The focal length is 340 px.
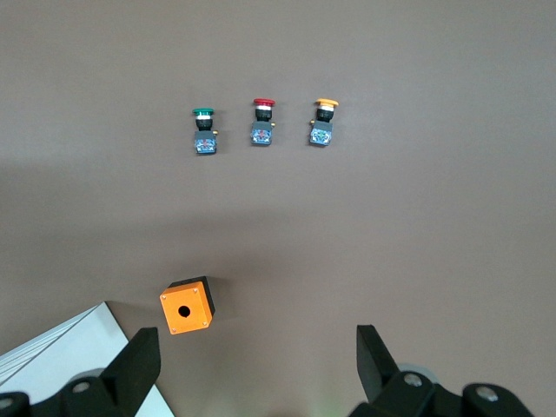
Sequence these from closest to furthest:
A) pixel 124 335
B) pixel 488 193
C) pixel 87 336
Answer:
pixel 87 336 → pixel 488 193 → pixel 124 335

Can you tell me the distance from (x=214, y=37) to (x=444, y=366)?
30.47 inches

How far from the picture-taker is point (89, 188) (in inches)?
24.99

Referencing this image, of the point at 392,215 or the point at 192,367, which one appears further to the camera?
the point at 192,367

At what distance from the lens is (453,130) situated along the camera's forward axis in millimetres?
609

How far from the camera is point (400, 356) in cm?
67.6

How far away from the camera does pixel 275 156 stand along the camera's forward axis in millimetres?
621

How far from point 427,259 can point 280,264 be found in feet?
0.934

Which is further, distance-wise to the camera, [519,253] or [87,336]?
[519,253]

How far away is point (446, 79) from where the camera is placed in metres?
0.595

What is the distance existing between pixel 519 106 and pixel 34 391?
34.70 inches

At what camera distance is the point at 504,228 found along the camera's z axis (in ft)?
2.079

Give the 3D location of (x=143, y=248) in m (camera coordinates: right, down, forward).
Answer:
(-0.264, 0.076, 0.650)

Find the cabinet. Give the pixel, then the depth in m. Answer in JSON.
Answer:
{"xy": [60, 357], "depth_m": 0.503}

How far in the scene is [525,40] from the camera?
1.912ft

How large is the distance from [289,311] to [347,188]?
0.872ft

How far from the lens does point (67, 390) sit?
0.329 ft

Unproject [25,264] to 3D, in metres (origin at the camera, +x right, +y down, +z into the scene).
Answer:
(-0.502, 0.108, 0.657)
